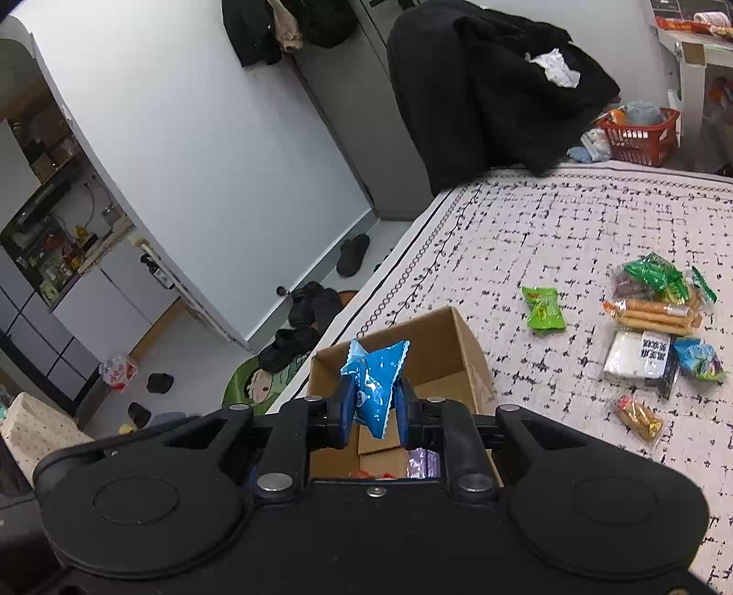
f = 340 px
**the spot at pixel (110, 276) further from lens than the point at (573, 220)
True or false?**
true

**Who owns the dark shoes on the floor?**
The photo doesn't show who owns the shoes, so I can't tell.

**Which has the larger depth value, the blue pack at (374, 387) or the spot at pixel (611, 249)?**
the spot at pixel (611, 249)

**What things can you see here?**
I can see a black gripper, a cardboard box, colourful packets, a patterned white cloth, dark clothes, a red basket and some shoes.

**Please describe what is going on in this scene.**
A black gripper is holding a blue and white packet above an open cardboard box. The box is by a surface covered with a white patterned cloth, where several other packets lie on the right. Behind it are dark clothes, a red basket, shoes on the floor and a doorway to another room.

